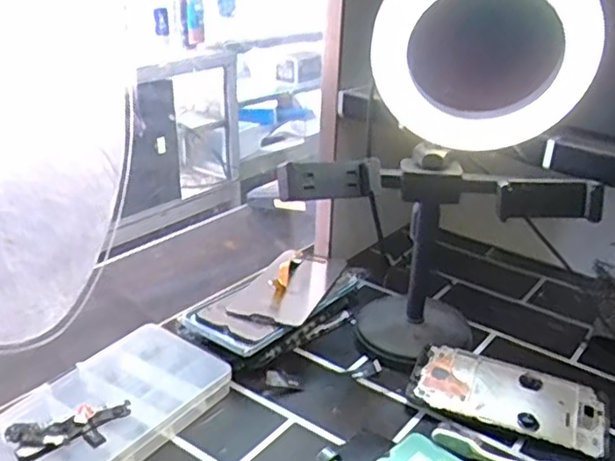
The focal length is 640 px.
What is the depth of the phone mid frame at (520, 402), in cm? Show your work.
Edges: (412, 371), (609, 429)
Real size ~ 16.5 cm
Size in pixels = sqrt((609 - 412)**2 + (429 - 371)**2) = 205 px
Distance from the camera = focal length * real size / size in pixels = 640 * 16.5 / 205 = 51.5 cm
